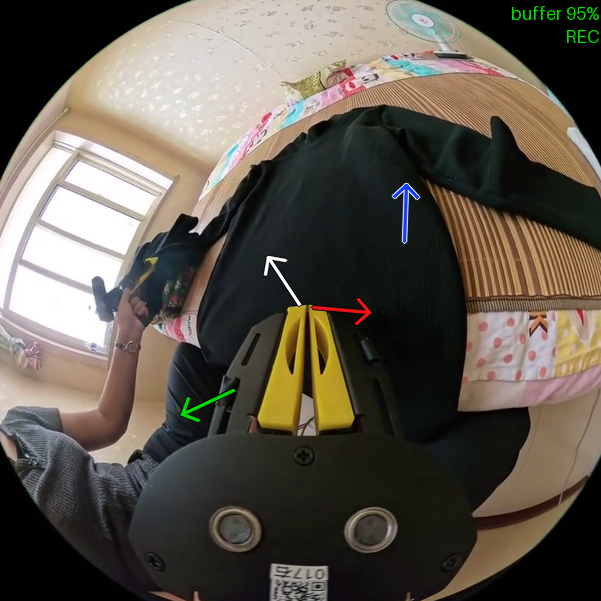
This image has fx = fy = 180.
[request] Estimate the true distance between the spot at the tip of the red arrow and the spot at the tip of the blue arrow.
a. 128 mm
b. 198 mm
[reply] b.
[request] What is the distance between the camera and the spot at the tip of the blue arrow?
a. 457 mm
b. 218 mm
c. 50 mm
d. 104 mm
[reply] b.
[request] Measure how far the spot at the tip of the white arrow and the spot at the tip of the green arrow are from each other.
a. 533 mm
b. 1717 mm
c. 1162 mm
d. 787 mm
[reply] a.
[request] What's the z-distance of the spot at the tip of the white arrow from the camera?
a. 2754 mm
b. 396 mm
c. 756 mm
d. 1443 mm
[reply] b.
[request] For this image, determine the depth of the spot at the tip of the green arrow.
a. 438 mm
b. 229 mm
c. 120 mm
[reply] a.
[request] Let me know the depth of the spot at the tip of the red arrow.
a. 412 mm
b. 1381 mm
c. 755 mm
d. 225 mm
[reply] d.
